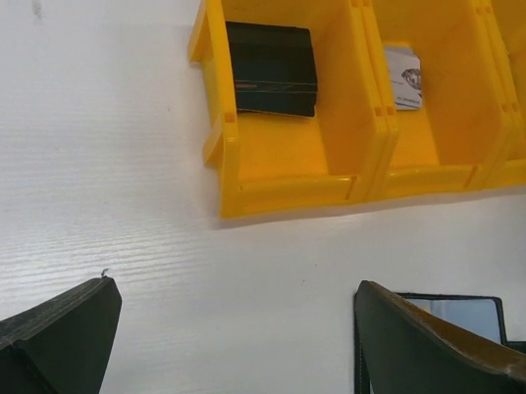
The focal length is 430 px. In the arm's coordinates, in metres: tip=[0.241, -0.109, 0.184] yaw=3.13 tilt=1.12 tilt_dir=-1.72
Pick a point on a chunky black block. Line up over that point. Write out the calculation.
Chunky black block: at (271, 69)
Where the gripper would land: (179, 308)
Error right in the image ≈ 0.064 m
Error up in the image ≈ 0.195 m
Image right, in the arm's axes = (cos(yaw), sin(yaw)) = (cos(3.13), sin(3.13)) = (-1.000, 0.012)
Image up, in the arm's axes = (-sin(yaw), cos(yaw)) = (-0.012, -1.000)
Move = error right * image right + error up * image up = 0.064 * (-1.000, 0.012) + 0.195 * (-0.012, -1.000) = (-0.066, -0.194) m
New position = tip + move = (0.241, -0.109) + (-0.066, -0.194) = (0.175, -0.303) m
Length of the move = sqrt((-0.066)^2 + (-0.194)^2) = 0.205 m
Lined up before the move (within 0.02 m)? 0.205 >= 0.02, so no
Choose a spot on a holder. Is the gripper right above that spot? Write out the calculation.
Holder: at (470, 316)
Where the gripper would land: (179, 308)
Error right in the image ≈ 0.263 m
Error up in the image ≈ -0.002 m
Image right, in the arm's axes = (cos(yaw), sin(yaw)) = (cos(3.13), sin(3.13)) = (-1.000, 0.012)
Image up, in the arm's axes = (-sin(yaw), cos(yaw)) = (-0.012, -1.000)
Move = error right * image right + error up * image up = 0.263 * (-1.000, 0.012) + (-0.002) * (-0.012, -1.000) = (-0.263, 0.005) m
New position = tip + move = (0.241, -0.109) + (-0.263, 0.005) = (-0.022, -0.104) m
Length of the move = sqrt((-0.263)^2 + 0.005^2) = 0.263 m
Lined up (within 0.02 m)? 0.263 >= 0.02, so no
